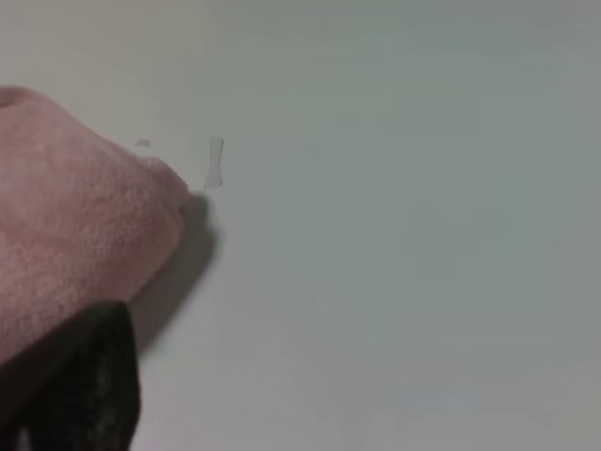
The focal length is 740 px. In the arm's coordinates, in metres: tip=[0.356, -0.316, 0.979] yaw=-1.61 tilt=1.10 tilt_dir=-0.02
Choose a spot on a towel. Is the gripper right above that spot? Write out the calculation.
Towel: pixel (74, 230)
Spot straight below the gripper: below the image
Gap right in the image: about -0.171 m
Gap up in the image: about 0.164 m
Image right, in the arm's axes = (cos(yaw), sin(yaw)) = (cos(-1.61), sin(-1.61)) = (-0.039, -0.999)
Image up, in the arm's axes = (-sin(yaw), cos(yaw)) = (0.999, -0.039)
Move = gap right * image right + gap up * image up = -0.171 * (-0.039, -0.999) + 0.164 * (0.999, -0.039) = (0.171, 0.164) m
Target = tip + move = (0.356, -0.316) + (0.171, 0.164) = (0.527, -0.152) m
Distance to move = sqrt(0.171^2 + 0.164^2) = 0.237 m
Lined up (within 0.02 m)? 0.237 >= 0.02, so no
